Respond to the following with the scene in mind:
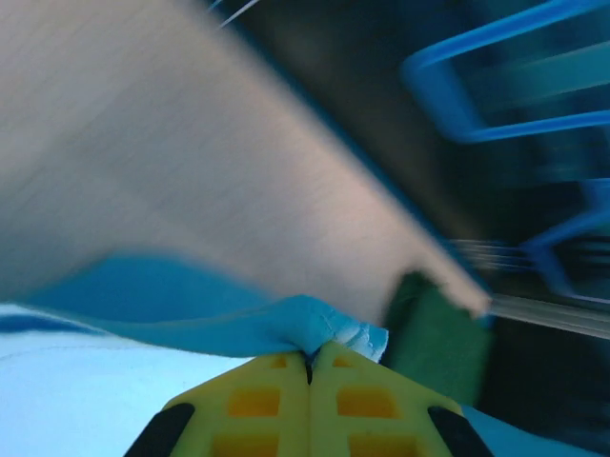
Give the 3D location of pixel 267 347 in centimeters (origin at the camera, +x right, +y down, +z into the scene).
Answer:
(-1.0, 3.1, 9.5)

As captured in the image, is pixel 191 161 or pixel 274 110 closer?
pixel 191 161

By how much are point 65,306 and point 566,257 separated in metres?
0.65

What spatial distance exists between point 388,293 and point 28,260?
45.4 cm

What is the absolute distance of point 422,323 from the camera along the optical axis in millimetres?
604

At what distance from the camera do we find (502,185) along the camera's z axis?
0.45 m

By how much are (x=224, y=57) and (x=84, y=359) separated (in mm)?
298

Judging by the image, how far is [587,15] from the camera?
24.8cm

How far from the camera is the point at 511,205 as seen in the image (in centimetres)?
48.8

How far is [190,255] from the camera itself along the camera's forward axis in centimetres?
35.8

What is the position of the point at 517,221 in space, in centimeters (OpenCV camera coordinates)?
(29.7, -0.9, 51.6)

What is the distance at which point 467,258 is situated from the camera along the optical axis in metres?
0.70

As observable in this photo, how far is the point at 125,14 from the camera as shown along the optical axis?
0.31 m

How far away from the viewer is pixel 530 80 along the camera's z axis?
1.009ft

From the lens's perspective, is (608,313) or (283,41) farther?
(608,313)

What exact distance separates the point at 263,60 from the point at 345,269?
10.98 inches

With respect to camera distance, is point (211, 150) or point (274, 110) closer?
point (211, 150)
